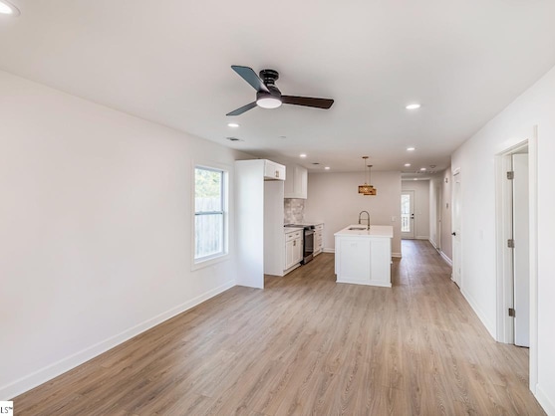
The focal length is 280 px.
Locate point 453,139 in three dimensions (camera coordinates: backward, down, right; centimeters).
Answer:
(-423, -103, 267)

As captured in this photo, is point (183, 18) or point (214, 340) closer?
point (183, 18)

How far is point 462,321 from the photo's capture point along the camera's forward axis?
3530 mm

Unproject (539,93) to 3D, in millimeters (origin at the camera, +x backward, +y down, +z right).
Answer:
(-2142, -891, 2030)

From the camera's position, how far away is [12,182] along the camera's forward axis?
226 centimetres

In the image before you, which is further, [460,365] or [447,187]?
[447,187]

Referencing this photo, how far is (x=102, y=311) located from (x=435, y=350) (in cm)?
341

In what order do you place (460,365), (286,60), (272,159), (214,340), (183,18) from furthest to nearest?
(272,159) > (214,340) > (460,365) > (286,60) > (183,18)

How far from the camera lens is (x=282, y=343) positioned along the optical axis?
3080 millimetres

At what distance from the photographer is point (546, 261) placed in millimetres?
2031

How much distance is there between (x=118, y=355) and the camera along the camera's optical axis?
113 inches

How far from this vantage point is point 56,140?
254 cm

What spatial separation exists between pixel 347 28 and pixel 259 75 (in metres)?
0.76

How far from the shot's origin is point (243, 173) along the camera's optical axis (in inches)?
202

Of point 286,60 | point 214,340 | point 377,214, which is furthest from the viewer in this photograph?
point 377,214

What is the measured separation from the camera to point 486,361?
2633 mm

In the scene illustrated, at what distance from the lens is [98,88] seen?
8.10 feet

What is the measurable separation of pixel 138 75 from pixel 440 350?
373 cm

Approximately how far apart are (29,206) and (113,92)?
3.83 feet

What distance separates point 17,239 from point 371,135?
3961mm

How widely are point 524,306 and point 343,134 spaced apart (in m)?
2.84

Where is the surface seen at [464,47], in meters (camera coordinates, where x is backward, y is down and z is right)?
(-1.71, -0.99, 1.15)
